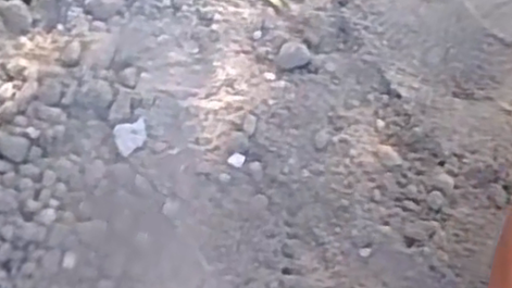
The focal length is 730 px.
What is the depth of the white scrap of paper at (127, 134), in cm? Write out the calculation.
Endpoints: (114, 143), (147, 133)
Actual size ≈ 3.2 cm
Size in the image = √((147 - 114)² + (143 - 133)²) = 34 px
Distance = focal length × actual size / size in the image = 730 × 3.2 / 34 = 68.7 cm
